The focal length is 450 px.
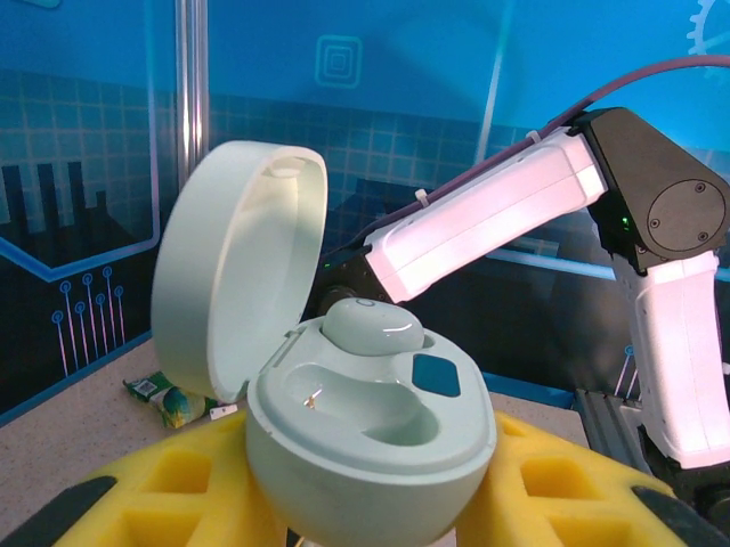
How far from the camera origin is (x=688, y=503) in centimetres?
38.3

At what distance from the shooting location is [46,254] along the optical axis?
1.915ft

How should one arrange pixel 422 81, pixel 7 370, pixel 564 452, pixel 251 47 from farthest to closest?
pixel 251 47 > pixel 422 81 > pixel 7 370 > pixel 564 452

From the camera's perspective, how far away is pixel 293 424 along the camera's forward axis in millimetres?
67

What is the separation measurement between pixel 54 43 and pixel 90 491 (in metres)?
0.666

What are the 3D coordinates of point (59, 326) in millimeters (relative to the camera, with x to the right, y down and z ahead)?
(-432, 76, 622)

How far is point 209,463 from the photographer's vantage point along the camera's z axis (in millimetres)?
73

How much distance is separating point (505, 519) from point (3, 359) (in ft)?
2.254

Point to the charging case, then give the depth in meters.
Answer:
(376, 456), 0.063 meters

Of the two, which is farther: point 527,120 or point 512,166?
point 527,120

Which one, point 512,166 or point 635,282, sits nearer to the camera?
point 512,166

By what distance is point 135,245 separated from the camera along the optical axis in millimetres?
734

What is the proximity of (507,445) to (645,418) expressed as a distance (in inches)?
16.45

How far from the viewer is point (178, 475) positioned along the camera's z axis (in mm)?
75

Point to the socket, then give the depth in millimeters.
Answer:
(365, 413), 80 millimeters

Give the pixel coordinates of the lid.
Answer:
(234,268)

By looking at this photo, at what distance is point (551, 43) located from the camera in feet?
2.030

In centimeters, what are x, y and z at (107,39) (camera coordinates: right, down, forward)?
(-35.7, -32.4, 60.9)

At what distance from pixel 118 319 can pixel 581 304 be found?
2.472 ft

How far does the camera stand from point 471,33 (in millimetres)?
641
